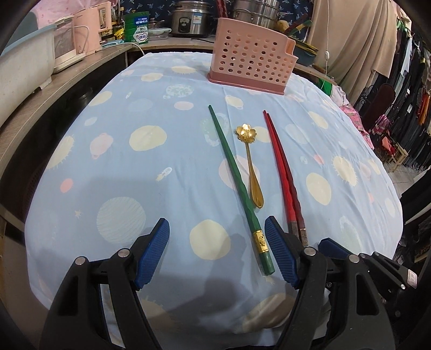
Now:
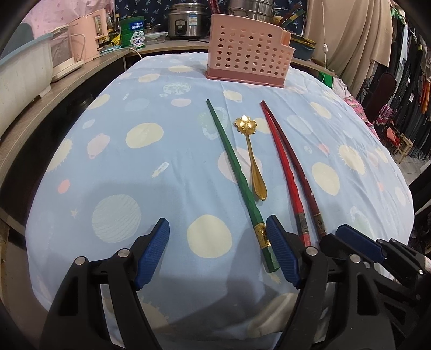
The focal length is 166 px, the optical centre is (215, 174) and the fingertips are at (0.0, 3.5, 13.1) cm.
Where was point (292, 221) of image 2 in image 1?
[285, 228]
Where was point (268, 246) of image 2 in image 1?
[264, 252]
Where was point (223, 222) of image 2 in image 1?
[223, 228]
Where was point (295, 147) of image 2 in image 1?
[291, 157]
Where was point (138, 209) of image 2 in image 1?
[143, 212]
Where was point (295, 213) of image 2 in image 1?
[288, 221]
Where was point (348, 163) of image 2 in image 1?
[341, 174]
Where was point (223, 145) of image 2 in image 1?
[224, 153]
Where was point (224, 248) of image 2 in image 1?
[223, 252]
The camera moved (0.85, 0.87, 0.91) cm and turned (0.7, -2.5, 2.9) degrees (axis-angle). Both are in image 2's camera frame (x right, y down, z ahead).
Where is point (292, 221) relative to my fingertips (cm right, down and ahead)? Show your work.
In image 1: (285, 228)
Lens distortion: too large to triangulate
Depth ≈ 12.9 cm
Right of the camera ≈ 6.7 cm
Down from the camera ≈ 4.1 cm
From the fingertips = (right, down, depth) − fingertips = (6.7, 4.1, 12.9) − (0.0, 3.5, 13.1) = (6.7, 0.6, -0.2) cm
Between the fingers? no
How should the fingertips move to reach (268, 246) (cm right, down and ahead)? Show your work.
In image 1: (264, 252)
Lens distortion: too large to triangulate
Depth ≈ 11.1 cm
Right of the camera ≈ 3.9 cm
Down from the camera ≈ 5.4 cm
From the fingertips = (right, down, depth) − fingertips = (3.9, 5.4, 11.1) − (0.0, 3.5, 13.1) = (3.9, 1.9, -2.0) cm
Between the fingers? maybe
